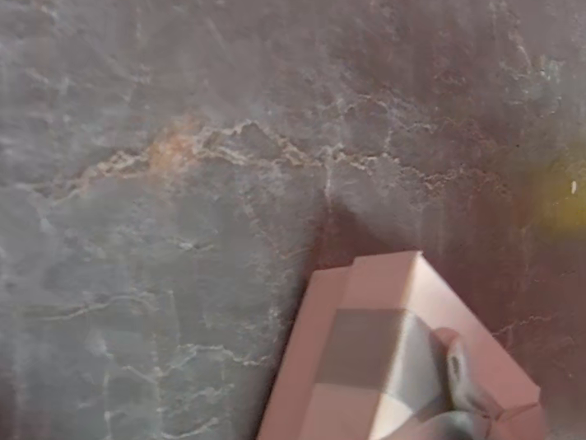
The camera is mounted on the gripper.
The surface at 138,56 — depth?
Depth: 13.2 centimeters.

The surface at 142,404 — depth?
Depth: 12.1 centimeters.

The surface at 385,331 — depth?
Depth: 14.5 centimeters.

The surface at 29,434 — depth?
Depth: 9.8 centimeters.

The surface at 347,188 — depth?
Depth: 19.3 centimeters.

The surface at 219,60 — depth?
Depth: 15.4 centimeters.

